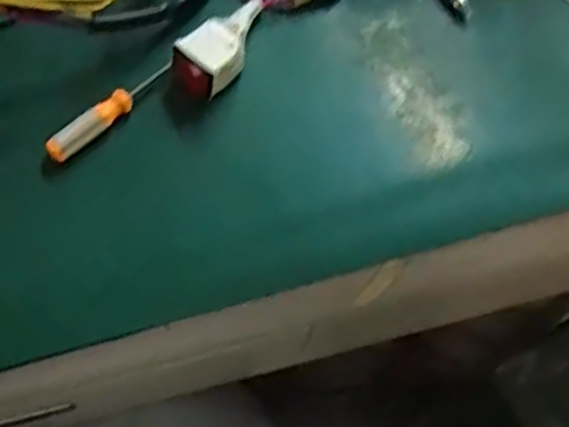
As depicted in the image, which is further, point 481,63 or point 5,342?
point 481,63

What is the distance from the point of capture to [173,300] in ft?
1.29

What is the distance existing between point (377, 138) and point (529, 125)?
89 millimetres

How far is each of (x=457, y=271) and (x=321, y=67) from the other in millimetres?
146

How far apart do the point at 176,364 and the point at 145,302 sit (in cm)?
5.6

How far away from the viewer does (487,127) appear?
1.449 feet

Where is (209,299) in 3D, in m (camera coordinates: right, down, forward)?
(-0.041, 0.047, 0.396)

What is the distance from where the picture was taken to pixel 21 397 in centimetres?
40.5

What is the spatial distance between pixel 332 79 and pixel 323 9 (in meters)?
0.05

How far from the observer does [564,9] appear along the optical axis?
0.47 meters

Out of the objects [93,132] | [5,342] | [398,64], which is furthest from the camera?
[398,64]

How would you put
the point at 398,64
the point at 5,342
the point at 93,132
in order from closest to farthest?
the point at 5,342, the point at 93,132, the point at 398,64

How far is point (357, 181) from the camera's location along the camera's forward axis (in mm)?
432

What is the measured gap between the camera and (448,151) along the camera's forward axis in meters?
0.44

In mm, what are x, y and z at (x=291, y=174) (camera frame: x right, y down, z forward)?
(4, -23, 431)

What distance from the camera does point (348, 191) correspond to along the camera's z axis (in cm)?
42.9

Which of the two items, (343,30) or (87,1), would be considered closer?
(87,1)

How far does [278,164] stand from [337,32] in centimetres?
9.5

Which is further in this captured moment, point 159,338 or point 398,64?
point 398,64

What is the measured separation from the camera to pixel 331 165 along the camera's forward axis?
43.5 cm

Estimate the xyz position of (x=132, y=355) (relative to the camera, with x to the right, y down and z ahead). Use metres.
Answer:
(-0.083, 0.078, 0.397)

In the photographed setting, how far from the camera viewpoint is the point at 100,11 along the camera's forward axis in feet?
1.38

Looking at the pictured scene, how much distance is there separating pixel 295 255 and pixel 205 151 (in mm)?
82
